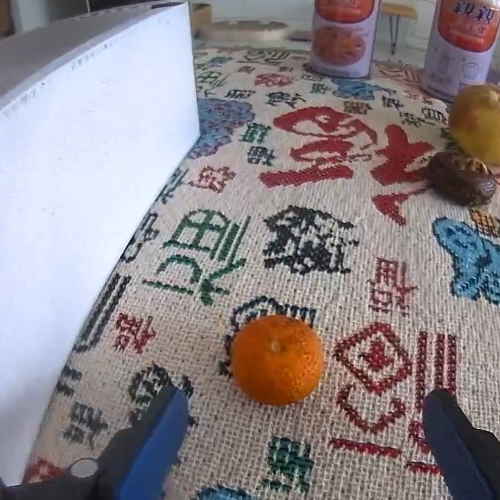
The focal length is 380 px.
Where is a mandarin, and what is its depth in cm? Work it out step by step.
Position in the image: (277, 359)
Edge pixels: (229, 360), (325, 360)
Span in the image = 325 - 229 = 96 px
Actual span: about 3.3 cm
Distance from the camera = focal length * actual span / span in the image = 380 * 3.3 / 96 = 13.1 cm
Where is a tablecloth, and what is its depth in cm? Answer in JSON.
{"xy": [370, 268], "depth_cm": 17.5}
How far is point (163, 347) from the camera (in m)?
0.143
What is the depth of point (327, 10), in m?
0.272
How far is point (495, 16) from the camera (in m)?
0.232
